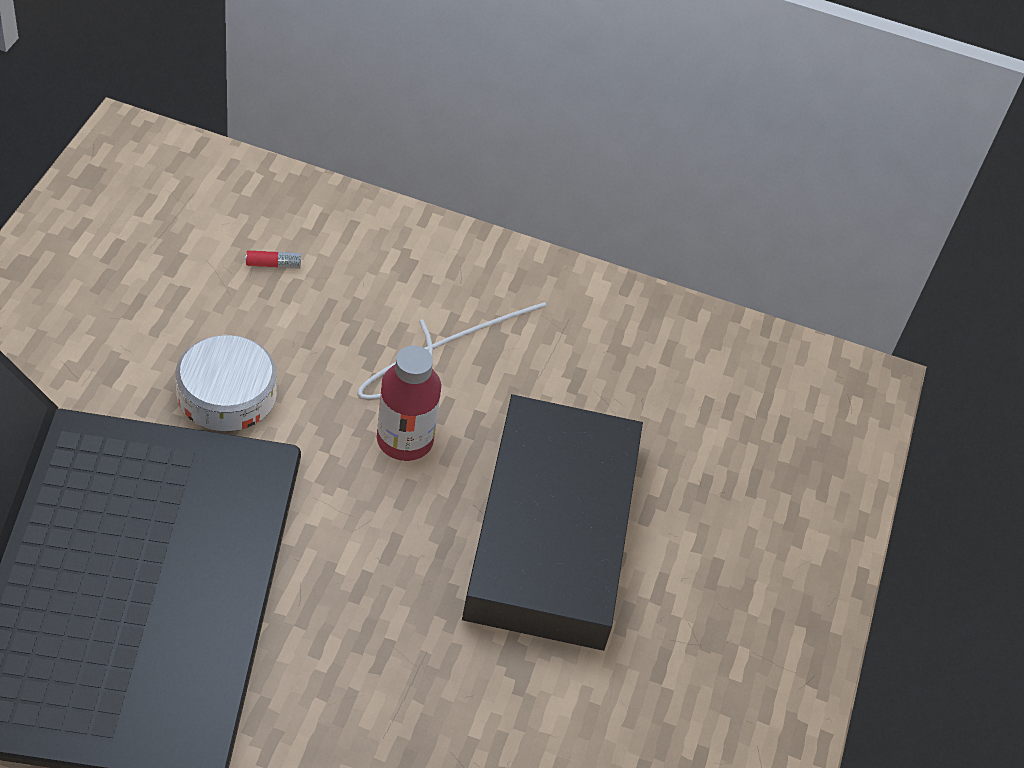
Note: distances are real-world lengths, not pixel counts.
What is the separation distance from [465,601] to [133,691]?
259 millimetres

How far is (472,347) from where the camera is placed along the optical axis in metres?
1.46

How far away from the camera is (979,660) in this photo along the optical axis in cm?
238.1

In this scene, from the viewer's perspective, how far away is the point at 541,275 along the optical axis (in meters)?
1.52

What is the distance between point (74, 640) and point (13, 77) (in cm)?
195.6

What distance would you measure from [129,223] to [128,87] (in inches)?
60.29

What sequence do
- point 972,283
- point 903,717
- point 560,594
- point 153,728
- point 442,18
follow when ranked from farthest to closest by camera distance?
point 972,283
point 903,717
point 442,18
point 560,594
point 153,728

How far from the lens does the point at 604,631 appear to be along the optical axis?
1250 millimetres

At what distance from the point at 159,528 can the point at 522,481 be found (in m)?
0.29

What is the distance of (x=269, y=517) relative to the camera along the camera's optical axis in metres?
1.30

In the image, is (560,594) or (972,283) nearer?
(560,594)

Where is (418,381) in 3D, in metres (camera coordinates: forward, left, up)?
(1.300, 0.076, 0.002)

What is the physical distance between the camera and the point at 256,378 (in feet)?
4.46

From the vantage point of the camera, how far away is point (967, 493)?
2.58 metres

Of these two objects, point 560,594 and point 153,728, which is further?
point 560,594

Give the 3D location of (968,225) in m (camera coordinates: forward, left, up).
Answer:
(2.985, -0.851, 0.296)

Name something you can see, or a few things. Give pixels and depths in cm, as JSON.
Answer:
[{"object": "battery", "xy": [273, 259], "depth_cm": 147.7}]

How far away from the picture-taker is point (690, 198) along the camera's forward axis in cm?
185.6
